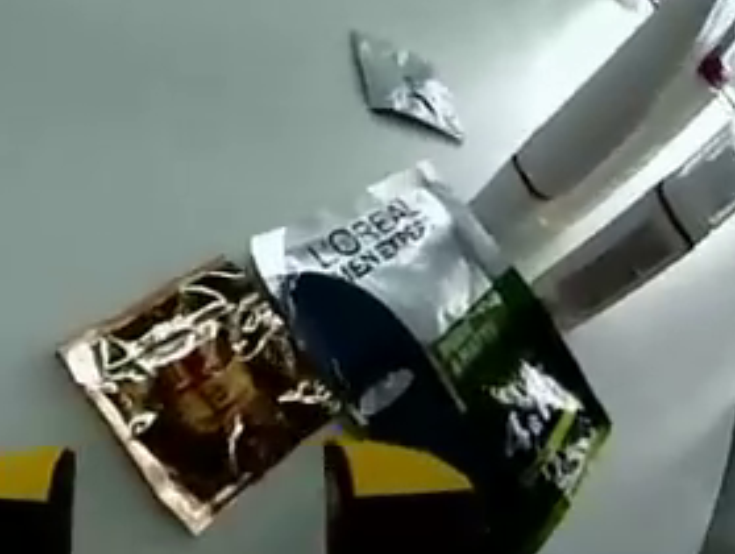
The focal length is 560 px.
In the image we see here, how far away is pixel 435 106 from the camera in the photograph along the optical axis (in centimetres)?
28.8

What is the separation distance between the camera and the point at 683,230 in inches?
7.49

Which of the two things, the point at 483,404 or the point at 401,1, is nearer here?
the point at 483,404

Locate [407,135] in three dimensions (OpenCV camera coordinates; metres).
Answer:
(0.020, -0.066, 0.262)

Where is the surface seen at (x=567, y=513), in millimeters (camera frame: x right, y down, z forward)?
(89, 98, 209)

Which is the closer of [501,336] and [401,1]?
[501,336]

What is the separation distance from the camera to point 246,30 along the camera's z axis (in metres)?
0.239

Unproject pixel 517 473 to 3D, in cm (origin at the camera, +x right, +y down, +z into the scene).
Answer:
(6.0, 7.4, 19.8)

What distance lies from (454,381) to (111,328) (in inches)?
4.67

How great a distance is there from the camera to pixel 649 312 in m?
0.323

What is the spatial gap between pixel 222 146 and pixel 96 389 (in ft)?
0.343

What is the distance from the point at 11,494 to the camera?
7.9 cm

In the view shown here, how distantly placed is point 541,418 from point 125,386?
15.9 centimetres

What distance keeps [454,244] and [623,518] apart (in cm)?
15.7

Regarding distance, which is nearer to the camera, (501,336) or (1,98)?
(1,98)

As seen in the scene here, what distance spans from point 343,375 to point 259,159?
8.7 centimetres

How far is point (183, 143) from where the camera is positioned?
0.188 m

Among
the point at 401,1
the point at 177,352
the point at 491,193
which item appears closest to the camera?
the point at 177,352

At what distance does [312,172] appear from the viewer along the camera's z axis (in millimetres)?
215

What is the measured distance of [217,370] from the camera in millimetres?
154

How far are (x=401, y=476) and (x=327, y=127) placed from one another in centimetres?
16.8

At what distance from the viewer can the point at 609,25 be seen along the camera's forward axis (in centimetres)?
70.4

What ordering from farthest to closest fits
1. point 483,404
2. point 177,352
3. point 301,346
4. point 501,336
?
point 501,336 > point 483,404 > point 301,346 > point 177,352
